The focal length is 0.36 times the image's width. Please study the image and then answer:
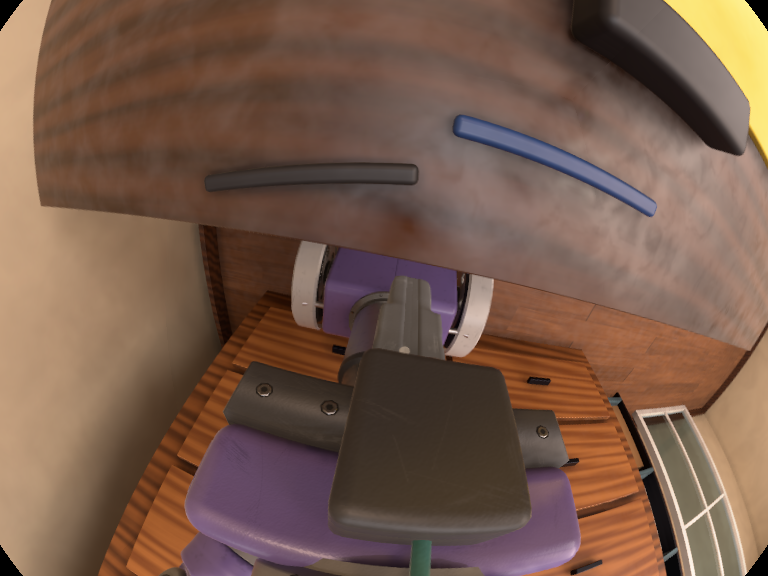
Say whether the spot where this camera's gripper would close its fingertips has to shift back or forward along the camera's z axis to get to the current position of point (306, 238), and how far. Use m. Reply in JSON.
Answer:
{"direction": "forward", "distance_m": 0.039}

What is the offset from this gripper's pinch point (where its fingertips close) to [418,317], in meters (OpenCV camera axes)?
(0.002, 0.007, -0.038)

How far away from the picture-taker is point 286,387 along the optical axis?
6.7cm

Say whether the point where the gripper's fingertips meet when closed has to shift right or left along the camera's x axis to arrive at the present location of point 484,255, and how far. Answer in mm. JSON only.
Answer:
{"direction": "right", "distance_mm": 59}

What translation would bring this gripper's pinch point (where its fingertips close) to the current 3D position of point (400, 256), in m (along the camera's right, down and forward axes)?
(-0.001, -0.028, 0.039)

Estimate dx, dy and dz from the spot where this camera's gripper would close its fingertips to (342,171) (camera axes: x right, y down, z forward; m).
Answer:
(-0.039, -0.078, 0.003)

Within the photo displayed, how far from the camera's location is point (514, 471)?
0.114ft

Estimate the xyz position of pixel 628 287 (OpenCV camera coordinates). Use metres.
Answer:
(0.223, 0.000, 0.185)

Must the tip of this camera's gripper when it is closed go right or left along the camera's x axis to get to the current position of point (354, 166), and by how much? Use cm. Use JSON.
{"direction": "left", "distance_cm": 3.1}

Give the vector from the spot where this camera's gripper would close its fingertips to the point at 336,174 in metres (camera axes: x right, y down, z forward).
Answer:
(-0.043, -0.077, 0.005)

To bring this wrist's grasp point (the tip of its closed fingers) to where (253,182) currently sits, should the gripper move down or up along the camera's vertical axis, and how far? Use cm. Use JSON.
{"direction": "up", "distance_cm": 7.8}

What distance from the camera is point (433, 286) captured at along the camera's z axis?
2.361 ft

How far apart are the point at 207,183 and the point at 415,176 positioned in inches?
5.99

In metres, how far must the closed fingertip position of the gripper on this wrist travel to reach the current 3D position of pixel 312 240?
0.09

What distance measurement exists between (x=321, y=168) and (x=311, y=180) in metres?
0.01

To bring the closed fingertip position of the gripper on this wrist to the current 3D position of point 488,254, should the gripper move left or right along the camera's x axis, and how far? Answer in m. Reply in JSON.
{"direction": "right", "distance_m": 0.061}

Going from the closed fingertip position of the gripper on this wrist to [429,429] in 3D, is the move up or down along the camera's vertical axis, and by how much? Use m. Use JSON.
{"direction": "down", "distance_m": 0.017}

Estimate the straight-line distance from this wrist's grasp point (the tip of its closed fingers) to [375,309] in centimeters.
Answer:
49.2

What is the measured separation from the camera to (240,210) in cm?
18.9
